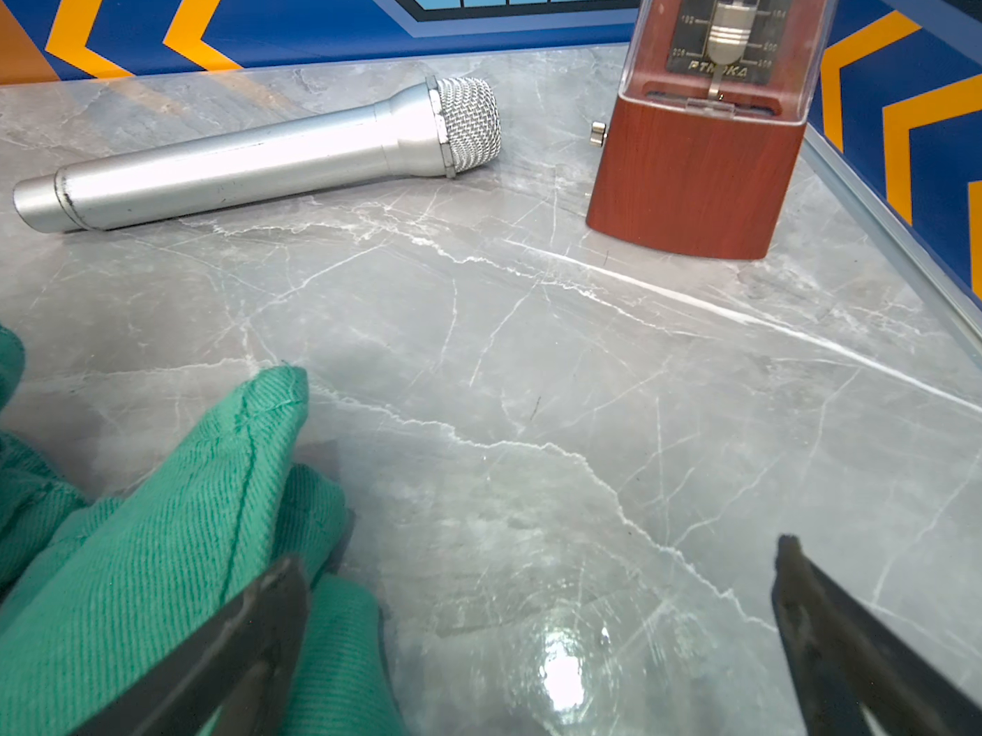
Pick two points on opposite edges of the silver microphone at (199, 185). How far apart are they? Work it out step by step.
Physical size ≈ 23.3 cm
Endpoints: (31, 227), (498, 113)
Size in the image = sqrt((498 - 31)^2 + (227 - 113)^2) = 481 px
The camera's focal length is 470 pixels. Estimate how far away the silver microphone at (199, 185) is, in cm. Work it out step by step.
Depth = focal length * physical size / size in the image = 470 * 23.3 / 481 = 22.8 cm
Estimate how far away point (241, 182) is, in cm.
23.9
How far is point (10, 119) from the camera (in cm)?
30.5
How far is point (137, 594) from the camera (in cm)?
10.8
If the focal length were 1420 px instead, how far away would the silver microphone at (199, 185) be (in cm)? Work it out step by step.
Depth = focal length * physical size / size in the image = 1420 * 23.3 / 481 = 68.8 cm
